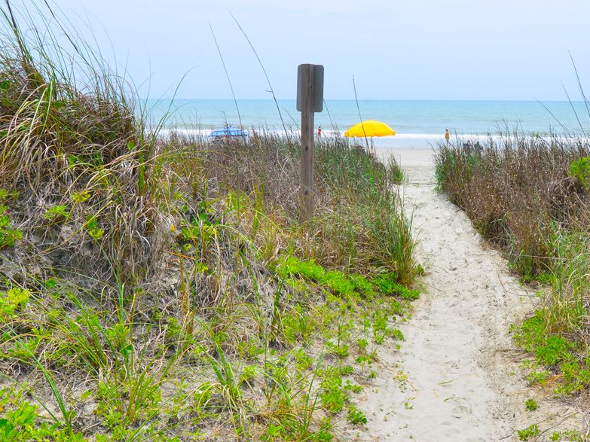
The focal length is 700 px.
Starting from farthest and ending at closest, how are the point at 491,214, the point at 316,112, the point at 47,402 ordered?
1. the point at 491,214
2. the point at 316,112
3. the point at 47,402

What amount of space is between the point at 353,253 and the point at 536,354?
2.30m

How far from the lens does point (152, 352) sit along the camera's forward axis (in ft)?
14.5

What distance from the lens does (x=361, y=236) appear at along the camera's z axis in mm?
6880

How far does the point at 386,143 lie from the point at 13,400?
113 ft

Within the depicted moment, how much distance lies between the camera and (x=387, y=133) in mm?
13728

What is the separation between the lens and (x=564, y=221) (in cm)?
772

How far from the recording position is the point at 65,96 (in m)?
5.16

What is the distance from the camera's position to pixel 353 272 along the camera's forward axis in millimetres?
6578

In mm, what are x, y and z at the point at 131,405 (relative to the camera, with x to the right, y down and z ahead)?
(-766, 906, 3731)

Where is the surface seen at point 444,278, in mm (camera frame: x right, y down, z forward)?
(1575, 607, 7124)

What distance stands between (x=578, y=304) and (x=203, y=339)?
2650 mm

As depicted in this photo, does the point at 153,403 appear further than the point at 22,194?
No

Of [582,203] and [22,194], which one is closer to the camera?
[22,194]

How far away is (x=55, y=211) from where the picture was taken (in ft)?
15.7

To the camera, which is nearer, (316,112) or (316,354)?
(316,354)

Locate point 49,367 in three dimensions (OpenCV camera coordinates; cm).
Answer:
(-123, 76, 401)

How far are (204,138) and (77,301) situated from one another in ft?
39.4

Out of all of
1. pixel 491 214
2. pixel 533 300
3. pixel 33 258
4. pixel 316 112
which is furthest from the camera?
pixel 491 214

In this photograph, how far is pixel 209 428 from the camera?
12.6 ft

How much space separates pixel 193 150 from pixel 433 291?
266cm

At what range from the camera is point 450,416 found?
425cm

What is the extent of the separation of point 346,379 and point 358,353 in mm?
370
